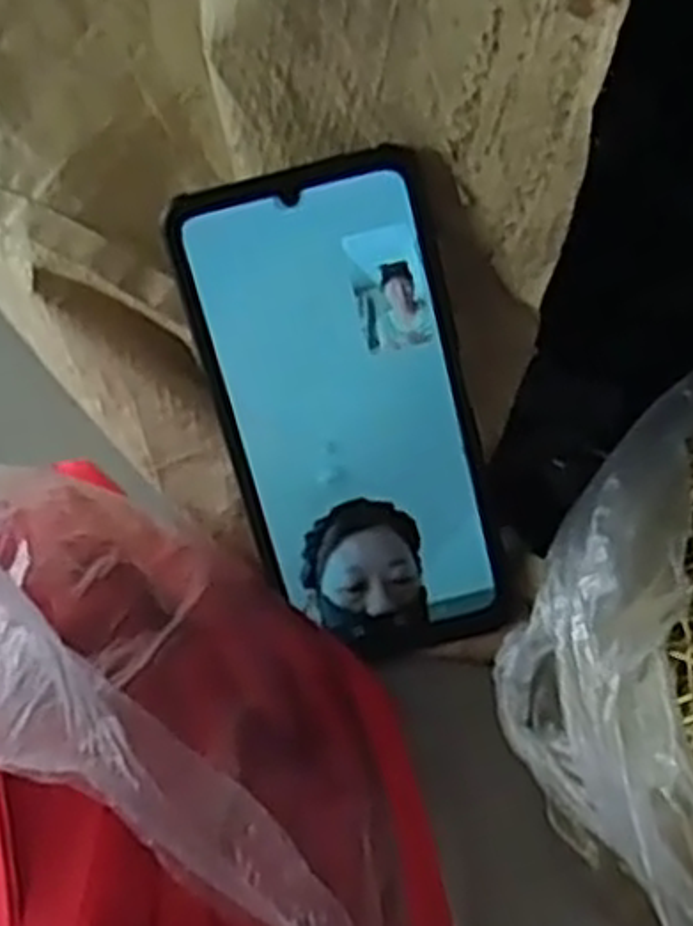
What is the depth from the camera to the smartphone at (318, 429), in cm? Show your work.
Opposite edges: (281, 169), (403, 650)
Actual span parallel to the image plane ~ 16.3 cm
Span in the image = sqrt((403 - 281)**2 + (650 - 169)**2) = 496 px
Focal length ~ 1180 px
Depth = focal length * actual span / span in the image = 1180 * 16.3 / 496 = 38.8 cm
